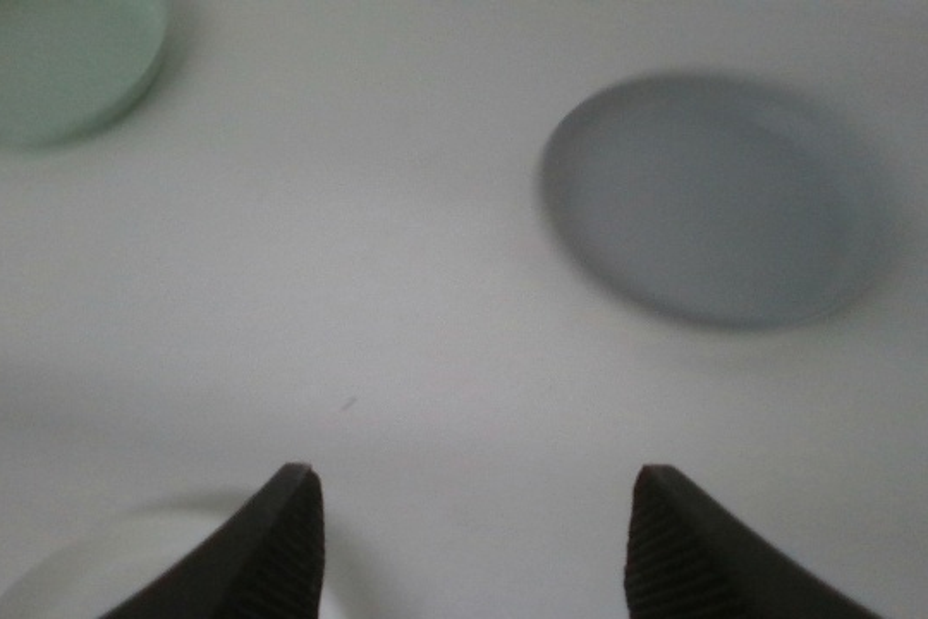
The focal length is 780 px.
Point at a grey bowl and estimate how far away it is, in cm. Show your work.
Position in the image: (717, 195)
Endpoints: (540, 177), (888, 223)
Apparent size = √((888 - 540)² + (223 - 177)²) = 351 px
Real size ≈ 18.7 cm
Distance from the camera = focal length × real size / apparent size = 780 × 18.7 / 351 = 41.6 cm
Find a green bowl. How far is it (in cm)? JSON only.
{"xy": [33, 64], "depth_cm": 49.9}
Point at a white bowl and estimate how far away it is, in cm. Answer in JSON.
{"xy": [145, 559], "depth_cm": 36.9}
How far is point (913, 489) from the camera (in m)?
0.355
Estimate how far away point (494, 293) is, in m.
0.424
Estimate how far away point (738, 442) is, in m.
0.372
